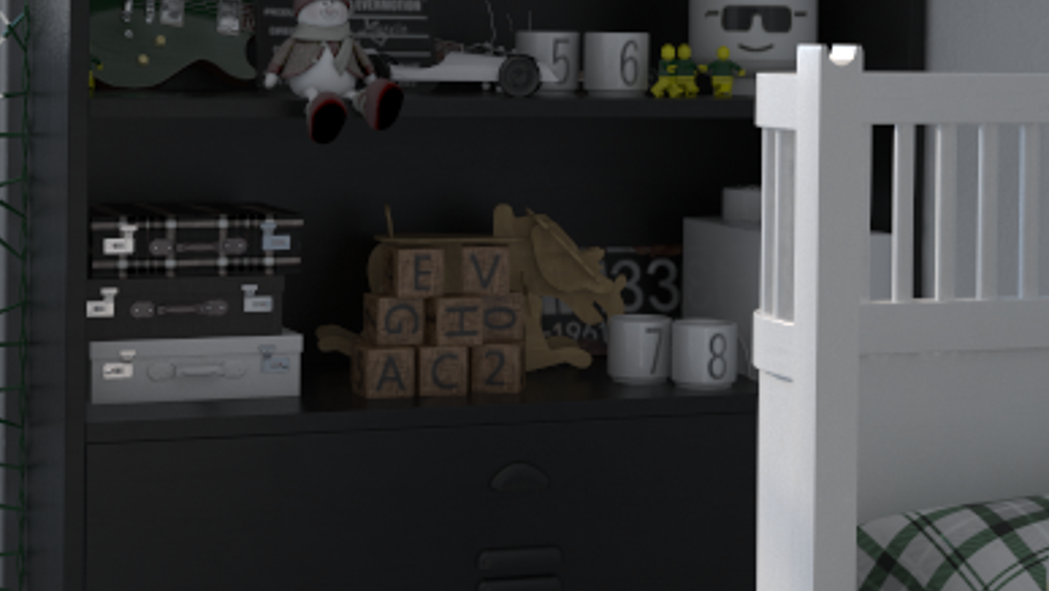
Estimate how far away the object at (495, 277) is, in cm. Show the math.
Edges: (317, 339), (622, 281)
True size ≈ 33.8 cm
Size in pixels = sqrt((622 - 317)^2 + (339 - 281)^2) = 310 px
Focal length ≈ 2400 px
Distance from the camera = focal length * true size / size in pixels = 2400 * 33.8 / 310 = 261.7 cm
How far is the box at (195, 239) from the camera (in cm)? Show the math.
Edges: (89, 245), (301, 240)
True size ≈ 21.8 cm
Size in pixels = sqrt((301 - 89)^2 + (245 - 240)^2) = 212 px
Distance from the camera = focal length * true size / size in pixels = 2400 * 21.8 / 212 = 246.8 cm
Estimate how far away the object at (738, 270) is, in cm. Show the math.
Edges: (684, 282), (891, 282)
True size ≈ 22.8 cm
Size in pixels = 891 - 684 = 207 px
Distance from the camera = focal length * true size / size in pixels = 2400 * 22.8 / 207 = 264.3 cm
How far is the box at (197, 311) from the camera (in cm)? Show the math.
Edges: (86, 311), (281, 304)
True size ≈ 20.0 cm
Size in pixels = sqrt((281 - 86)^2 + (311 - 304)^2) = 195 px
Distance from the camera = focal length * true size / size in pixels = 2400 * 20.0 / 195 = 246.2 cm
